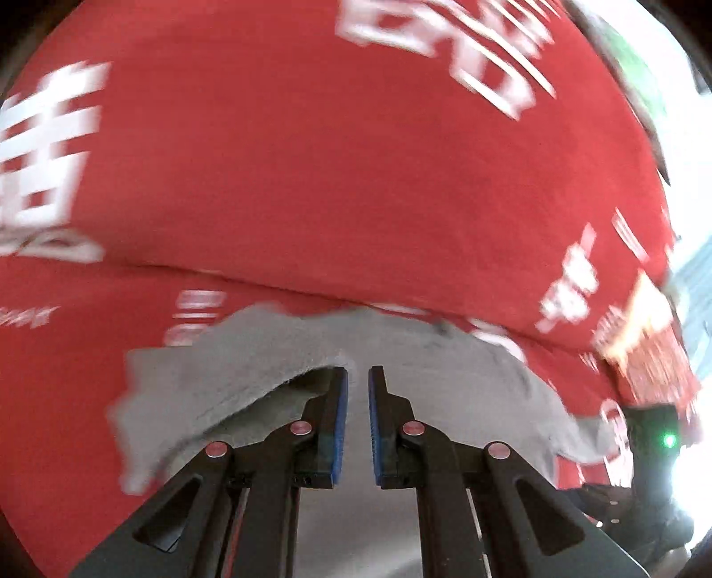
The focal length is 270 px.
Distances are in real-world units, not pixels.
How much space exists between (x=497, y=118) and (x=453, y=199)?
3.80 inches

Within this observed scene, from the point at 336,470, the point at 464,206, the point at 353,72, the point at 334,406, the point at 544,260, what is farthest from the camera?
the point at 544,260

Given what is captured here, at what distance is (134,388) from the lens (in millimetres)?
156

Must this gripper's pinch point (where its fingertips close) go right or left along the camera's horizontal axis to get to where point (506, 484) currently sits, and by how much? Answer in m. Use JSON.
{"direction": "right", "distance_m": 0.038}

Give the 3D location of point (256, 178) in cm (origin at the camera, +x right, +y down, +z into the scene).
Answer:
(-7.7, -9.3, 18.6)

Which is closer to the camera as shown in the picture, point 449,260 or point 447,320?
point 449,260

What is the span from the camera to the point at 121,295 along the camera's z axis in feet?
0.68

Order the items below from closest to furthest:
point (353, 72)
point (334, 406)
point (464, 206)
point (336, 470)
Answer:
point (336, 470), point (334, 406), point (353, 72), point (464, 206)

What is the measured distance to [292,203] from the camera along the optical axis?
205mm

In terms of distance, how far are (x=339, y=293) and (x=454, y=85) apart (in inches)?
9.54

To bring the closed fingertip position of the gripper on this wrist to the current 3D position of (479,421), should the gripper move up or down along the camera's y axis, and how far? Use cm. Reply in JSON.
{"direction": "down", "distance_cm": 10.7}

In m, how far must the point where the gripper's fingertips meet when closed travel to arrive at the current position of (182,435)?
0.14

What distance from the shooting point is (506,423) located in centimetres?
29.0

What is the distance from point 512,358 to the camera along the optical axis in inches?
15.10

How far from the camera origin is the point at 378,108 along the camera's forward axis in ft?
0.58

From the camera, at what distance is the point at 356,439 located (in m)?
0.21

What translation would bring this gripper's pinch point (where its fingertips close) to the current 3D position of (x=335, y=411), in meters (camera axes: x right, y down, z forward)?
(-0.007, 0.003, -0.043)

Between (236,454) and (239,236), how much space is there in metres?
0.19

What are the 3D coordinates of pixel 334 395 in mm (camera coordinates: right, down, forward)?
(-8, 35, 95)

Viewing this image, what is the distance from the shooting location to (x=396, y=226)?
236mm

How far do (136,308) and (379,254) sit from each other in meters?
0.25

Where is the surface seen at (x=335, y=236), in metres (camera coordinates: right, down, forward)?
(-0.019, -0.055, 0.233)

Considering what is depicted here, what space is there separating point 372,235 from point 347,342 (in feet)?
0.36

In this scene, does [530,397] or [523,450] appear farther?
[530,397]

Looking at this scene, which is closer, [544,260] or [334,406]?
[334,406]

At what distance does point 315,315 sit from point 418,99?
0.23m

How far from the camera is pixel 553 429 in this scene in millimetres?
320
